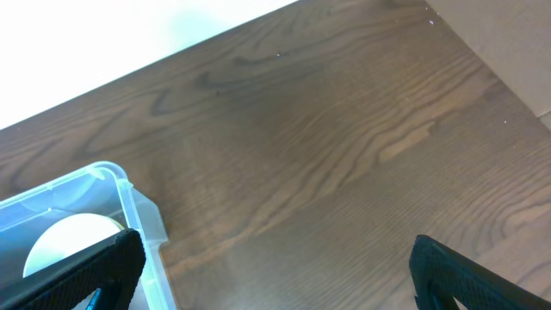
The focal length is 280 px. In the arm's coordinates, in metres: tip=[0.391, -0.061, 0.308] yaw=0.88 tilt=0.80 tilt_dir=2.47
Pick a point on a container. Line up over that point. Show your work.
Container: at (95, 190)
Spot straight below the gripper: (279, 260)
Gap right in the picture ≈ -0.215 m
Gap up in the picture ≈ 0.074 m
Picture right, in the arm's axes = (cos(yaw), sin(yaw)) = (cos(0.88), sin(0.88)) = (0.637, 0.771)
Picture up, in the arm's axes = (-sin(yaw), cos(yaw)) = (-0.771, 0.637)
Move = gap right × picture right + gap up × picture up = -0.215 × (0.637, 0.771) + 0.074 × (-0.771, 0.637) = (-0.194, -0.119) m
New position = tip + move = (0.391, -0.061) + (-0.194, -0.119) = (0.197, -0.180) m
Distance to move = √((-0.194)² + (-0.119)²) = 0.228 m
Lined up to begin with (within 0.02 m)? 0.228 ≥ 0.02, so no
